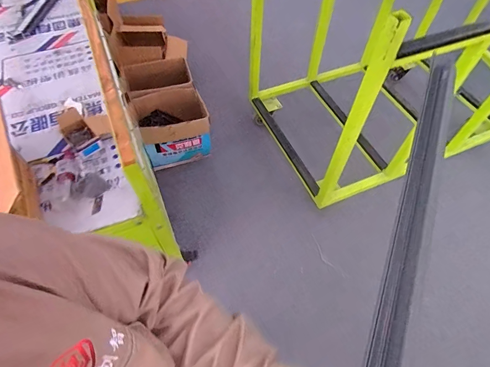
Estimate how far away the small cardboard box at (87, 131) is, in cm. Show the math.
Edge pixels: (61, 134), (107, 115)
Physical span: about 17.1 cm
Span in the image = sqrt((107 - 61)^2 + (134 - 115)^2) = 50 px
Focal length: about 320 px
Distance = focal length * physical span / span in the image = 320 * 17.1 / 50 = 109.4 cm
